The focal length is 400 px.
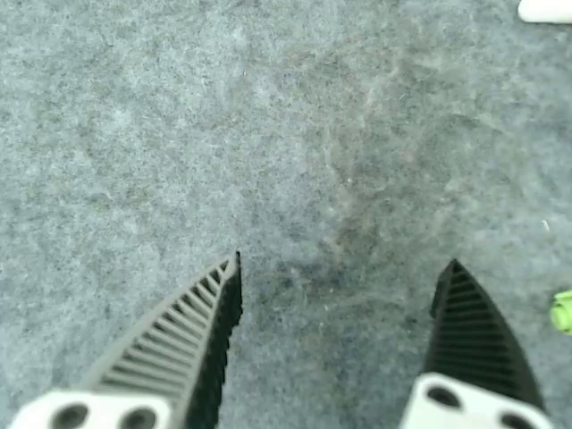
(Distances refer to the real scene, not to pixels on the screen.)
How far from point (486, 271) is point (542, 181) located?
41 millimetres

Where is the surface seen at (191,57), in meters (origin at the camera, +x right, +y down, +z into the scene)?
(-0.040, -0.069, 0.174)

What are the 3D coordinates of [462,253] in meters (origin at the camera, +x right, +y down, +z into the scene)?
(0.066, 0.013, 0.151)

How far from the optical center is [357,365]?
147 mm

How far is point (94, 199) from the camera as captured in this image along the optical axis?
16.5 cm

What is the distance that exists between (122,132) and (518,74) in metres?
0.16

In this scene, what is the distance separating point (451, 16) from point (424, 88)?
0.03 m

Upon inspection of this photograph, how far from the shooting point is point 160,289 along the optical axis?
0.515 feet

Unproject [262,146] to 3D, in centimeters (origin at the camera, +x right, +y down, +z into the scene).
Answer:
(-0.9, -2.9, 16.4)

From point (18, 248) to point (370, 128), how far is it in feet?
0.49

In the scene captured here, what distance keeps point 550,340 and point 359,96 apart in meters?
0.11

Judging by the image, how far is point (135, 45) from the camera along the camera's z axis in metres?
0.18

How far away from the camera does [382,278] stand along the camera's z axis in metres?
0.15

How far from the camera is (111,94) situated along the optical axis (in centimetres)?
17.3

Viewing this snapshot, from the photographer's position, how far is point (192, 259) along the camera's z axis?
15.8cm

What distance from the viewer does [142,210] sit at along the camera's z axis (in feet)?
0.54

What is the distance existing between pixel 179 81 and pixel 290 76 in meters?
0.05

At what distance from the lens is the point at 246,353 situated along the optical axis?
0.15 m
